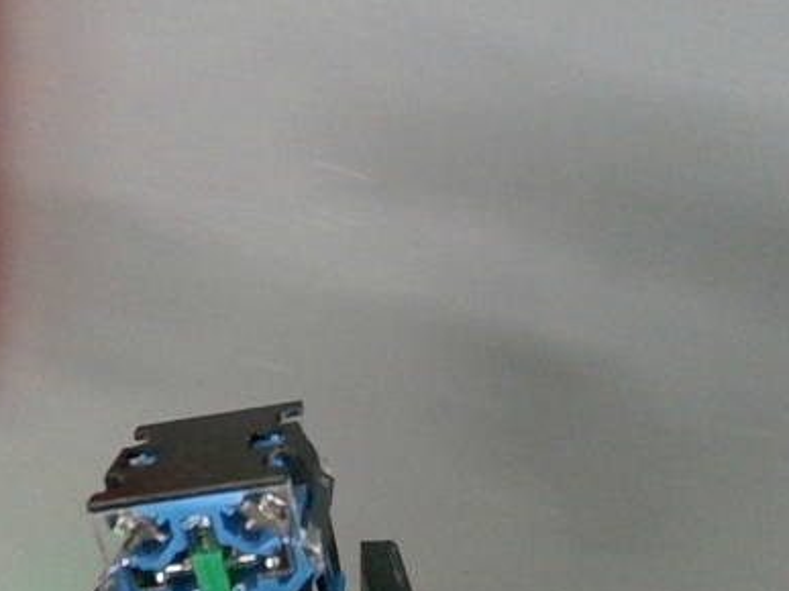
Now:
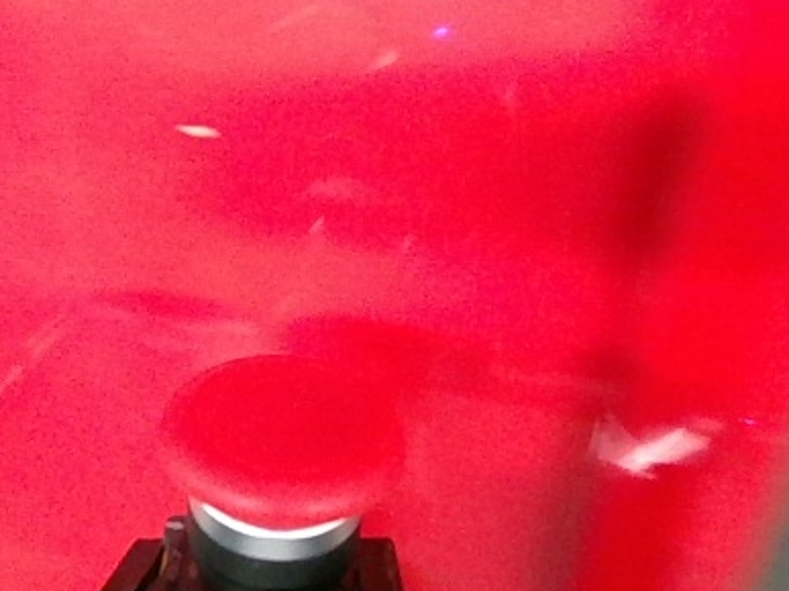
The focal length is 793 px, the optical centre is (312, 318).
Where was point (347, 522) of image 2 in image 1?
moved
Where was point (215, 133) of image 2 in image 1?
out of view
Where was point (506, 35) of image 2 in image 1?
out of view
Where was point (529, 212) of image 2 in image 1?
out of view
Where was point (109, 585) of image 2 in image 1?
on the gripper
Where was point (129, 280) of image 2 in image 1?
out of view
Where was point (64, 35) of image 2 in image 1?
out of view
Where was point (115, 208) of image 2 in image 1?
out of view
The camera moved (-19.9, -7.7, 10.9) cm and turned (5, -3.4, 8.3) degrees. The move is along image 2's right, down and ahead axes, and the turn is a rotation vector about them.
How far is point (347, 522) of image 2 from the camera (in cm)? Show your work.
In image 1: it moved, so can't triangulate
Depth ≈ 12.6 cm
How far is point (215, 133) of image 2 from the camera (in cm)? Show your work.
In image 1: out of view, so can't triangulate
Depth ≈ 16.9 cm
